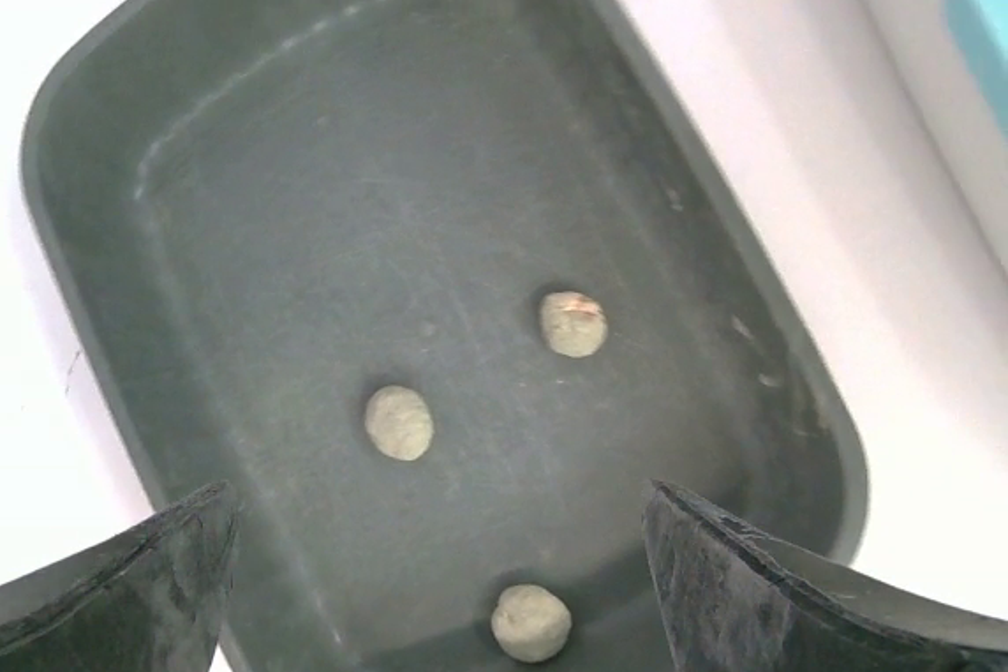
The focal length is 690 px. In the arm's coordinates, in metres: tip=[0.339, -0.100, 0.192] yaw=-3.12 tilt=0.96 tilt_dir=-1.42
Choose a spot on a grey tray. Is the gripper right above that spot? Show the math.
Grey tray: at (309, 200)
Going straight down, the gripper lands at: (509, 479)
Gap right in the image ≈ -0.097 m
Gap up in the image ≈ 0.138 m
Image right, in the arm's axes = (cos(yaw), sin(yaw)) = (cos(-3.12), sin(-3.12)) = (-1.000, -0.022)
Image up, in the arm's axes = (-sin(yaw), cos(yaw)) = (0.022, -1.000)
Move = gap right × image right + gap up × image up = -0.097 × (-1.000, -0.022) + 0.138 × (0.022, -1.000) = (0.100, -0.136) m
Target = tip + move = (0.339, -0.100) + (0.100, -0.136) = (0.439, -0.236) m
Distance to move = √(0.100² + (-0.136)²) = 0.169 m
Lined up (within 0.02 m)? 0.169 ≥ 0.02, so no
